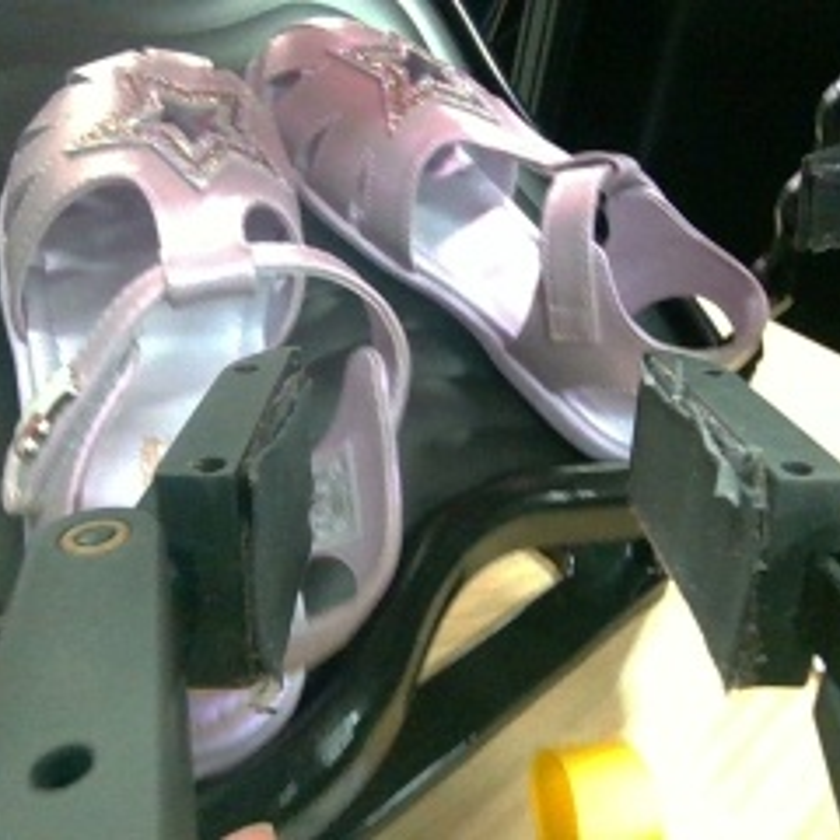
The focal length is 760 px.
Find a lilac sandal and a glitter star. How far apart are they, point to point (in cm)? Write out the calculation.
Lilac sandal: pixel (411, 148), depth ≈ 20.9 cm
Glitter star: pixel (414, 78), depth ≈ 21.8 cm
Difference across the image ≈ 2.4 cm
Depth difference = 21.8 - 20.9 = 0.9 cm
Distance = √(difference across the image² + depth difference²) = √(2.4² + 0.9²) = 2.6 cm
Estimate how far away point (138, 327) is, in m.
0.12
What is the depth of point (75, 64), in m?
0.23
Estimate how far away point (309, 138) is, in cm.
22.0
